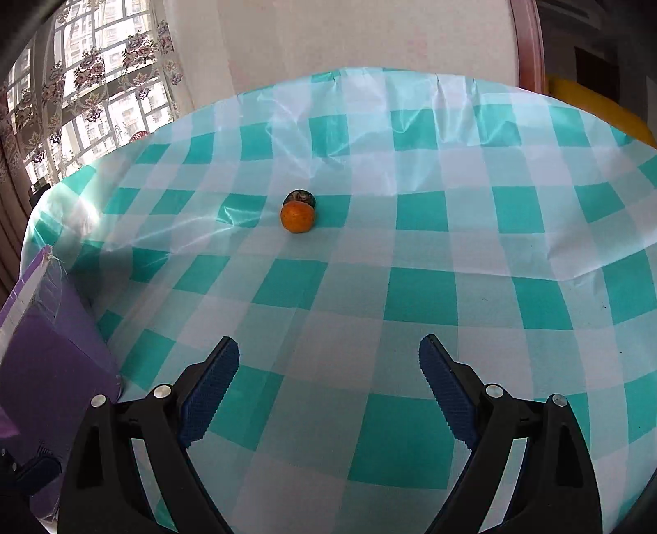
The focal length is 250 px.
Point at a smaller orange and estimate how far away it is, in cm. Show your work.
Location: (297, 215)
Edge pixels: (280, 217), (314, 217)
Span in pixels = 314 - 280 = 34 px
Actual span ≈ 3.6 cm
Distance from the camera = focal length · actual span / span in pixels = 250 · 3.6 / 34 = 26.5 cm
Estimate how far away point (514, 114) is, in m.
0.201
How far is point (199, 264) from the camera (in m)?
0.268
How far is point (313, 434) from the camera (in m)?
0.127
